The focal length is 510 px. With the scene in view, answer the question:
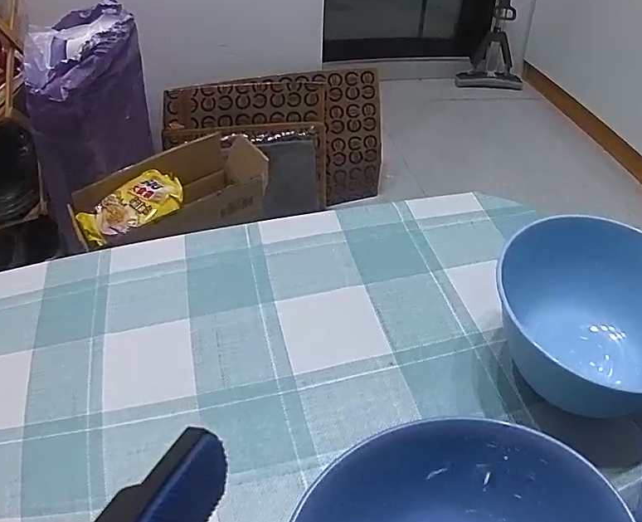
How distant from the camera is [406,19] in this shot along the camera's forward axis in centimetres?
173.4

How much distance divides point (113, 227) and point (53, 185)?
0.19 m

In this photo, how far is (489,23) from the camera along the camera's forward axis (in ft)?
5.59

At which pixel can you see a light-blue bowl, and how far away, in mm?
(608,312), 366 mm

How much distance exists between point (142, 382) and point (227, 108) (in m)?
0.83

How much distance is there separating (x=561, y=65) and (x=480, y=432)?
1.77 meters

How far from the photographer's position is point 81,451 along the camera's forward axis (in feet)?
1.06

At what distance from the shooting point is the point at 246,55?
3.494 ft

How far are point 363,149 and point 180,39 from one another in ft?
1.64

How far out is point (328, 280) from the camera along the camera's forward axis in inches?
17.23

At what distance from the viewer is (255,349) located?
386 millimetres

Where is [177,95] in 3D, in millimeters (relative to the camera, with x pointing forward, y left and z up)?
(1049, 326, 357)

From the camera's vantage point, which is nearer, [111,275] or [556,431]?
[556,431]

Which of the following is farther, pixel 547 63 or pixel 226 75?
pixel 547 63

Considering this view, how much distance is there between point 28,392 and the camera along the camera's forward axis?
0.36 m

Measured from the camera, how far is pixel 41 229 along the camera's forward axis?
1.03 meters

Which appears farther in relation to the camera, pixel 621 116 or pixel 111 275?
pixel 621 116

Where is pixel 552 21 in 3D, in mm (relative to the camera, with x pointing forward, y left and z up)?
(1599, -810, 910)
